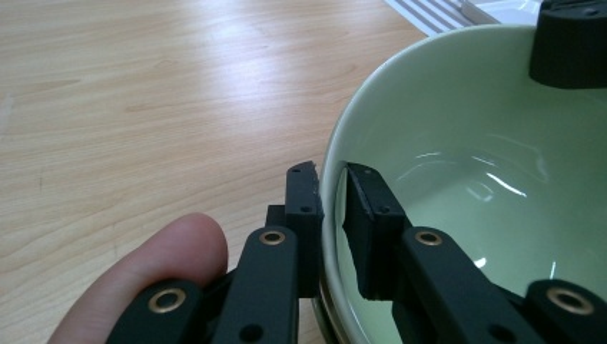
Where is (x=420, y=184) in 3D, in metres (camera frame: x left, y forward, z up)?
(-0.067, 0.179, -0.007)

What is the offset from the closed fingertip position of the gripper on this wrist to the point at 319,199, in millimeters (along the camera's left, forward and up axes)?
(5, -28, 0)

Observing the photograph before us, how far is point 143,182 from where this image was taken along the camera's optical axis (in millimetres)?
211

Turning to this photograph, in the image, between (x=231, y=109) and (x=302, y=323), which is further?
(x=231, y=109)

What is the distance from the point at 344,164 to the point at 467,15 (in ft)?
1.284

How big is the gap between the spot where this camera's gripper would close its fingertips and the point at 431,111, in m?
0.089

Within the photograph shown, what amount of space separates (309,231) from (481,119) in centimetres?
14.4

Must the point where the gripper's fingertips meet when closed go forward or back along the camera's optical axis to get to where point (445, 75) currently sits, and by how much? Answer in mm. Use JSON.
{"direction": "forward", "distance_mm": 42}

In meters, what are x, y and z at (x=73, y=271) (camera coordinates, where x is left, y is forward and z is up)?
(0.128, 0.172, -0.055)

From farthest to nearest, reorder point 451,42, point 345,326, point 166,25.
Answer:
1. point 166,25
2. point 451,42
3. point 345,326

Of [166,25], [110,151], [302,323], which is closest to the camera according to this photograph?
[302,323]

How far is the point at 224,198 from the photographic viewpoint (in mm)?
207

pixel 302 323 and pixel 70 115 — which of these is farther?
pixel 70 115

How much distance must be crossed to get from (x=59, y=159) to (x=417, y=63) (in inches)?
9.46

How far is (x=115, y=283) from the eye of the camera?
6.0 cm

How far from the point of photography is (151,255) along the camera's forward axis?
0.065 metres

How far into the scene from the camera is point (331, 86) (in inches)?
11.41

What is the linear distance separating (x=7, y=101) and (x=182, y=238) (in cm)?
28.8

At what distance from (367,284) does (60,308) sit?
169mm

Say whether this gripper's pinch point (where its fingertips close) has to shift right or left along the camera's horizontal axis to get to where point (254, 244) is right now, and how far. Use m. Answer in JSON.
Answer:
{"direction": "left", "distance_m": 0.021}

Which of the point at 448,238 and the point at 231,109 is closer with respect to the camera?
the point at 448,238

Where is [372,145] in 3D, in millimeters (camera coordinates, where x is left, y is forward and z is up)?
(-34, 151, 13)

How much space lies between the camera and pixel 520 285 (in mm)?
160

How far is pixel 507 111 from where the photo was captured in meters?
0.169

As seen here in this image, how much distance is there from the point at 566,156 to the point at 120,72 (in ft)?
1.114

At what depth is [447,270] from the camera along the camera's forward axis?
60 mm

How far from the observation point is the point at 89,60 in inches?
11.42
